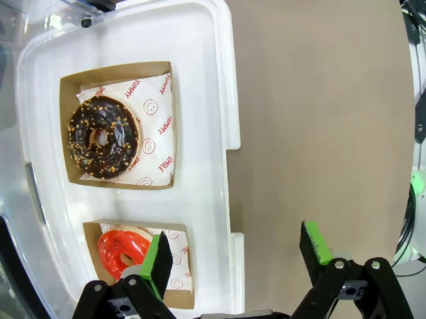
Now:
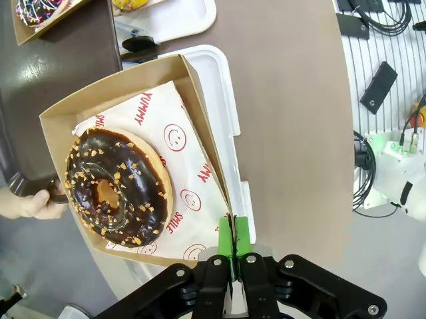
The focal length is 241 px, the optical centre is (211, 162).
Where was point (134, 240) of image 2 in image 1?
moved
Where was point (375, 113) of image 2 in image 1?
[421, 142]
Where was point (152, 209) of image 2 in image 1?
moved
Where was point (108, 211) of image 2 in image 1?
moved
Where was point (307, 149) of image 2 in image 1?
[347, 186]
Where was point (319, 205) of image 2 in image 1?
hidden
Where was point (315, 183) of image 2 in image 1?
[348, 240]
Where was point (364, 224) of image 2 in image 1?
hidden
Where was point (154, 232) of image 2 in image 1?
moved
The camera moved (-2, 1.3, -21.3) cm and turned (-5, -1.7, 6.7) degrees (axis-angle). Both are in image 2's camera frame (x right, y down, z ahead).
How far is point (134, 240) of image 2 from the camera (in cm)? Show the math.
Match in image 1: it moved, so can't triangulate
Estimated depth ≈ 16.9 cm
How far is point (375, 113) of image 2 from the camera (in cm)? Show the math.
Match in image 1: (421, 142)
Lens distortion: too large to triangulate
Estimated depth ≈ 55.0 cm
